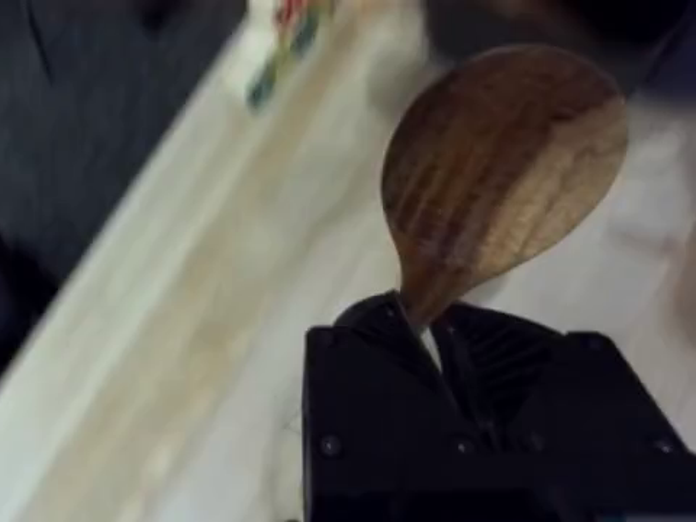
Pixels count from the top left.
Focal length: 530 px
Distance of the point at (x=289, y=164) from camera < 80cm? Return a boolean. true
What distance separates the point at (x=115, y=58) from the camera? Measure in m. 1.675m
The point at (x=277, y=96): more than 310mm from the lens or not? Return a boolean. true
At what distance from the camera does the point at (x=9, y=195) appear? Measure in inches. 64.5in
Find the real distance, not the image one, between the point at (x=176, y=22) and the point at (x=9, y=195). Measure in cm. 78.2cm
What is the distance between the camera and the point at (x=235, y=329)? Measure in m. 0.432m
